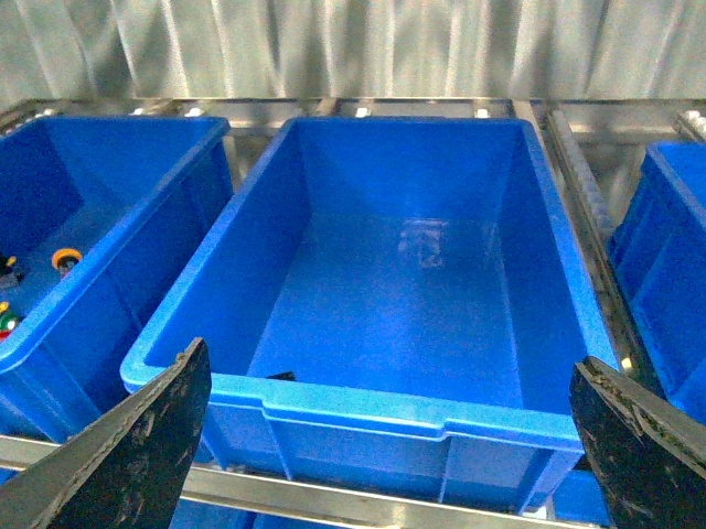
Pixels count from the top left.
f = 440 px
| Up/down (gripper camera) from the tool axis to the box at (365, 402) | down |
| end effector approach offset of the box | 13.0 cm |
